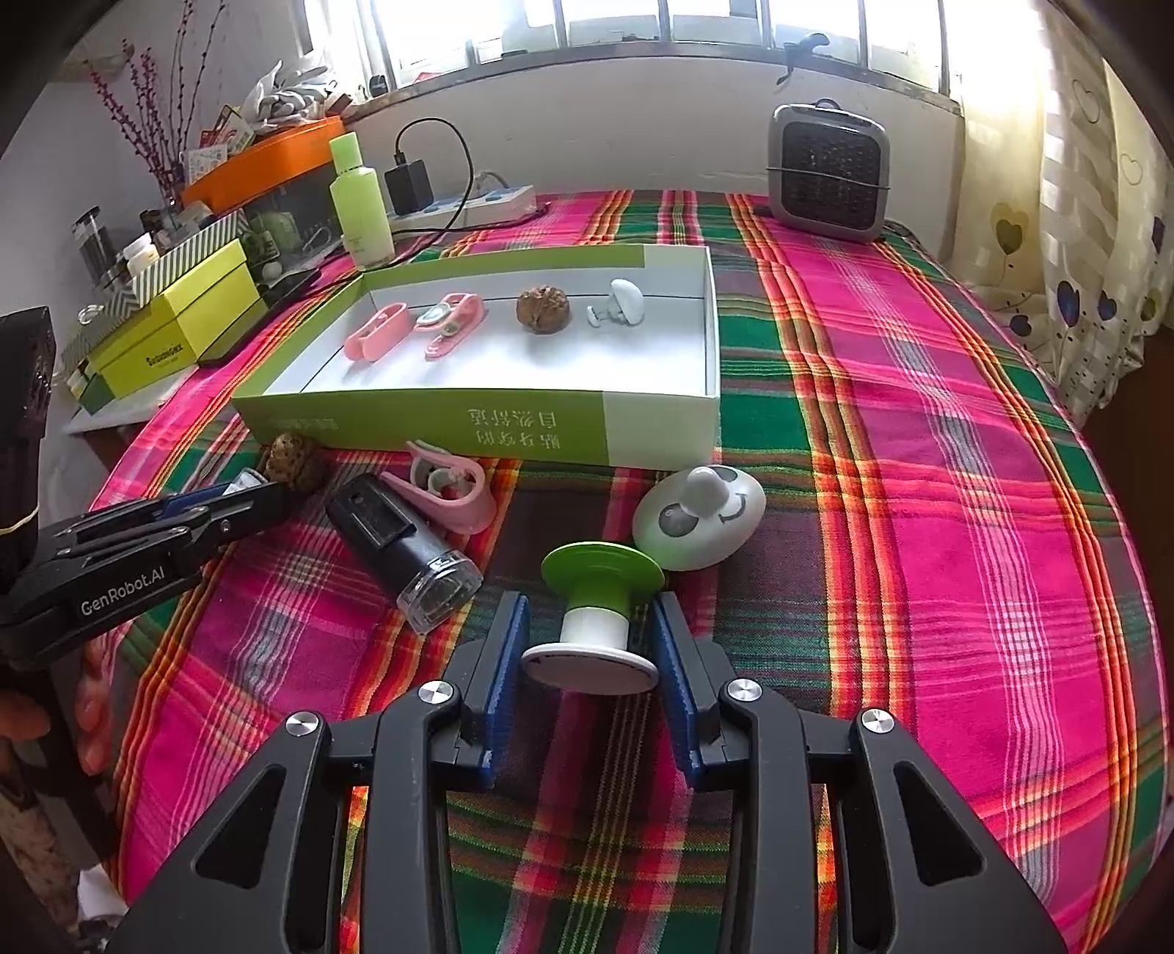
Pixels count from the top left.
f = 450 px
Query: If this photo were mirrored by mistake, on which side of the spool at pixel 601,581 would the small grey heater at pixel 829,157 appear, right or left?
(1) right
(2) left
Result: (2) left
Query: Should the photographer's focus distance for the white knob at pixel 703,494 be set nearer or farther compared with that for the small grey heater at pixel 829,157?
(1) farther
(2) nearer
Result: (2) nearer
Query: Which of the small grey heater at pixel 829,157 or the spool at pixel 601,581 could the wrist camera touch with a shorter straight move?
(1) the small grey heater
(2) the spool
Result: (2) the spool
